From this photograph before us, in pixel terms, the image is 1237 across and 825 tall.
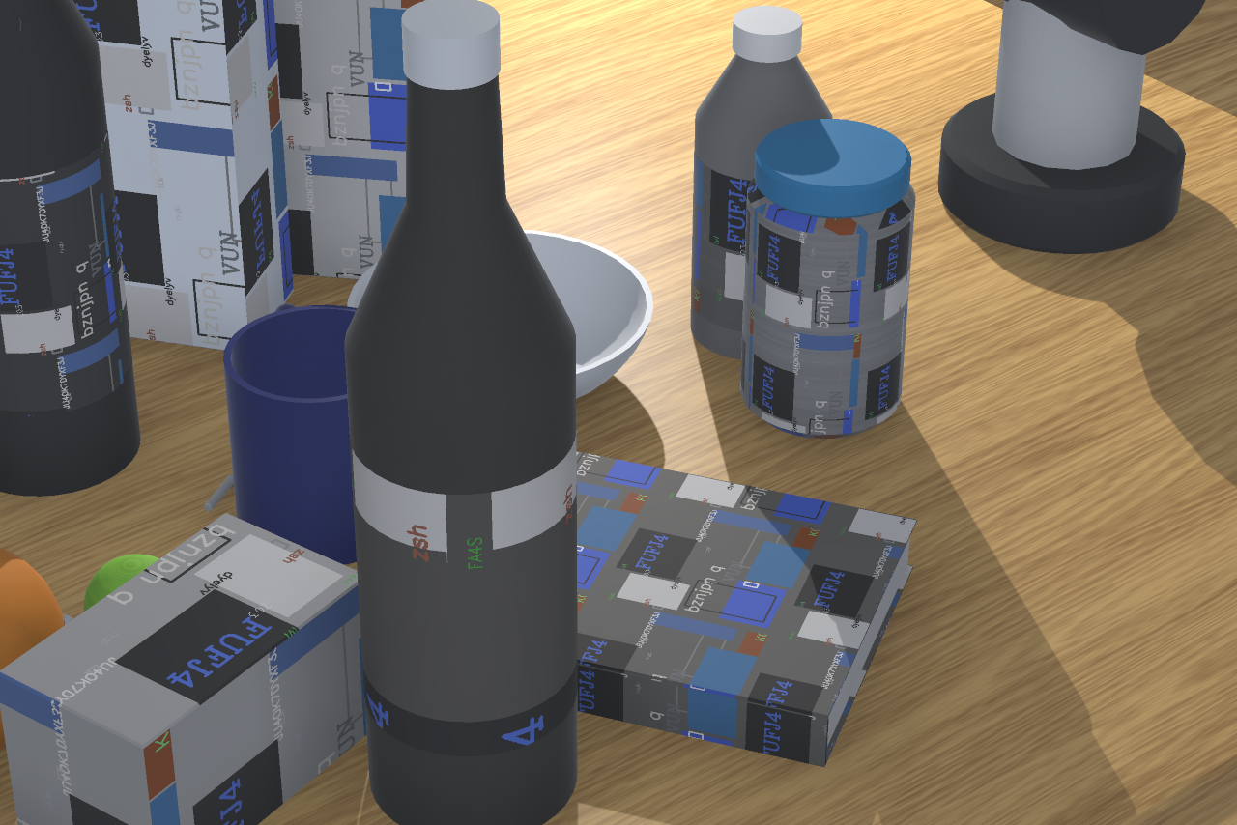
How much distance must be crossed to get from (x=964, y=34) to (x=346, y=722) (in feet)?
2.254

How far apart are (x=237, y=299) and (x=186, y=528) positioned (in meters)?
0.140

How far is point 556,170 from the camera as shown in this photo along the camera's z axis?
139.7cm

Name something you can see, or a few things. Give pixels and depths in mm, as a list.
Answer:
- jar [826,277]: 1140 mm

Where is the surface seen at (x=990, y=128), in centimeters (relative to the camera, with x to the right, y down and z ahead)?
(18.4, -14.1, 136.2)

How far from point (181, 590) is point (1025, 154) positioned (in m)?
0.534

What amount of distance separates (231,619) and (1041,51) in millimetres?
534

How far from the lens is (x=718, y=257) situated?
1.222 meters

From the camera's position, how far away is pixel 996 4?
3.801 metres

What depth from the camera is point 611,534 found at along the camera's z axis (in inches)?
42.88

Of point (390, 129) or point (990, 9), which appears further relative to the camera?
point (990, 9)

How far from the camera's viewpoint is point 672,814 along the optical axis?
3.233 ft

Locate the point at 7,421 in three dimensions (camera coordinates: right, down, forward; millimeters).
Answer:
(-252, 4, 1132)

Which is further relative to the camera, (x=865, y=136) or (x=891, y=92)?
(x=891, y=92)

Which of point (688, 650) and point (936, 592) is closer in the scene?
point (688, 650)

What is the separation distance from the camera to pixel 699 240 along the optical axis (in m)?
1.230

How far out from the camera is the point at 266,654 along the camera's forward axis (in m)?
0.949

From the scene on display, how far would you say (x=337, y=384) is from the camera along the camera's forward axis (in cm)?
114.7
